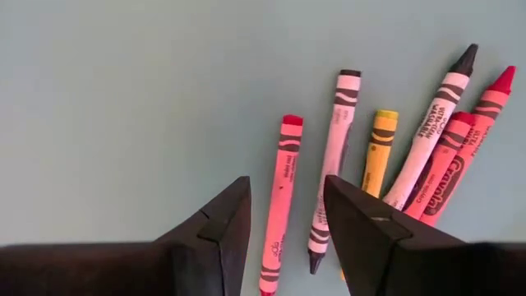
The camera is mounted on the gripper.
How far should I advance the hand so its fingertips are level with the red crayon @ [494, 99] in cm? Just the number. 1.6
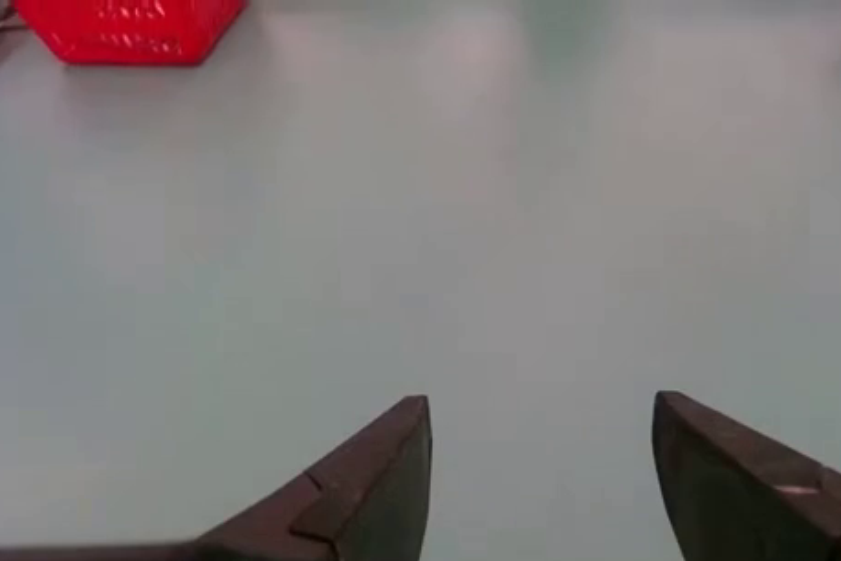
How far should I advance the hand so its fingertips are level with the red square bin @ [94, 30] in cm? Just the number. 29.7
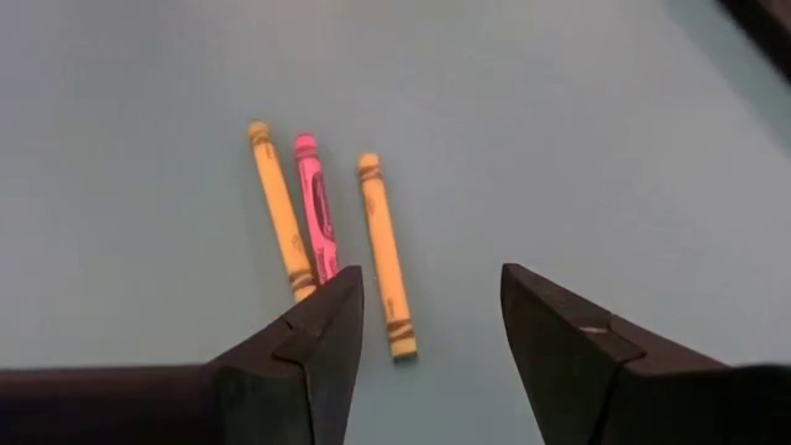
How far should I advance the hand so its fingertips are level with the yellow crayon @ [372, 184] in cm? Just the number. 5.3
